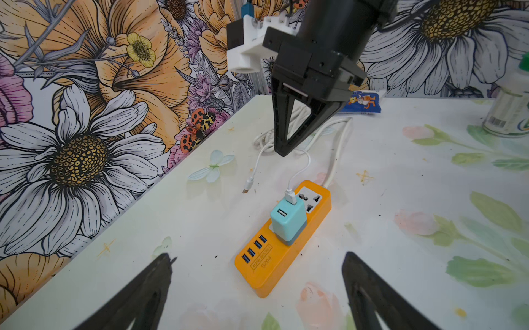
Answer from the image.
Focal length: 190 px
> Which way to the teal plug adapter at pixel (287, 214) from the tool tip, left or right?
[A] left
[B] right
B
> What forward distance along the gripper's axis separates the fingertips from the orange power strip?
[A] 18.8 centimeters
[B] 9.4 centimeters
B
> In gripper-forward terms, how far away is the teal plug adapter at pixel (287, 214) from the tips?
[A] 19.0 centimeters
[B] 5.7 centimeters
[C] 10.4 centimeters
C
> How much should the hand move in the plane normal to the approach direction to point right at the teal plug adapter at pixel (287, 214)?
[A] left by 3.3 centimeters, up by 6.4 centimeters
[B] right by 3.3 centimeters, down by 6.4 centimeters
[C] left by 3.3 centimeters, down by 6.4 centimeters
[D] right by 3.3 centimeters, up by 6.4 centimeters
B
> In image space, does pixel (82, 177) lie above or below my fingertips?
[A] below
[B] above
B
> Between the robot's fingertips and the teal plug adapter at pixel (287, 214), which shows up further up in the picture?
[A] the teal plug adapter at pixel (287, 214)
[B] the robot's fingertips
A
